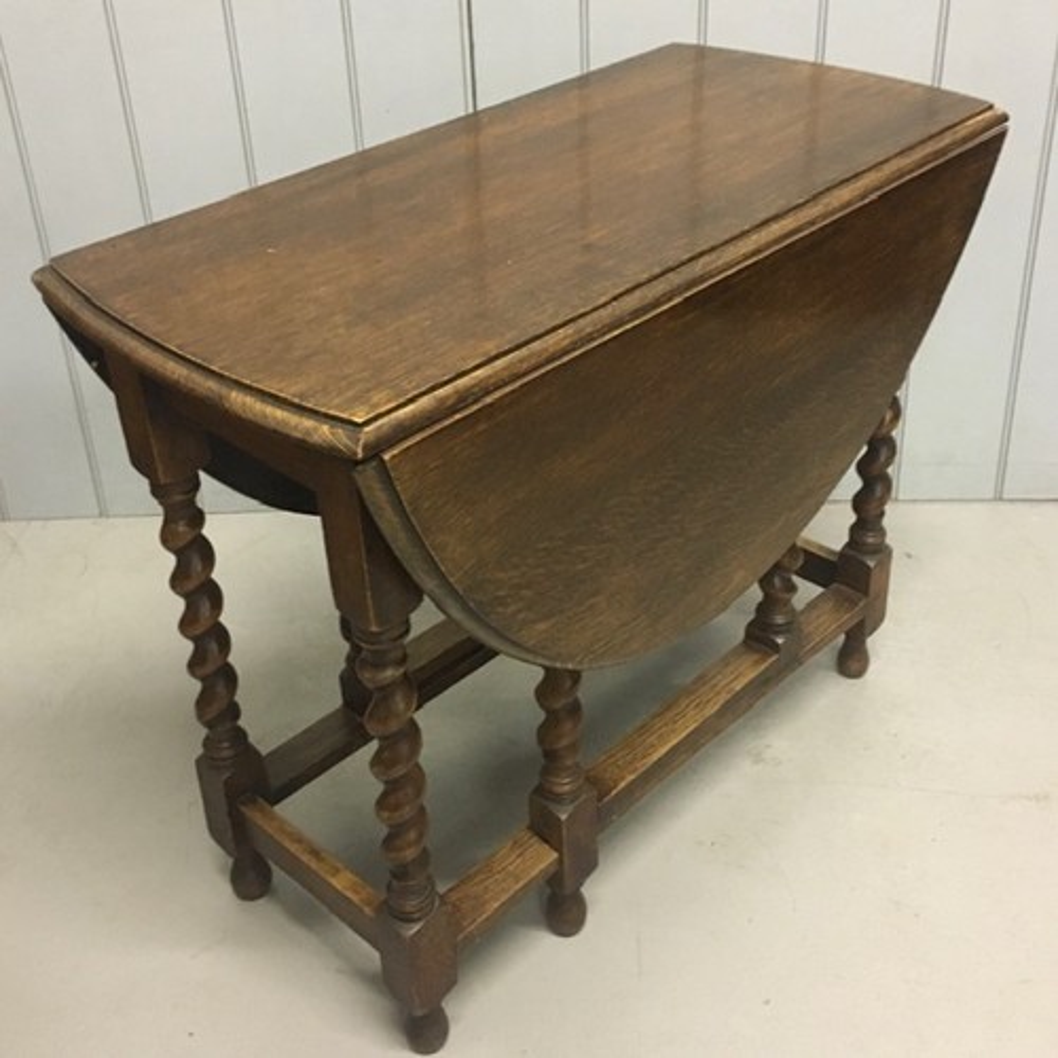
<question>what depth is the turned leg @ (219, 686) at
Give it in m.</question>
<answer>Approx. 2.58 m</answer>
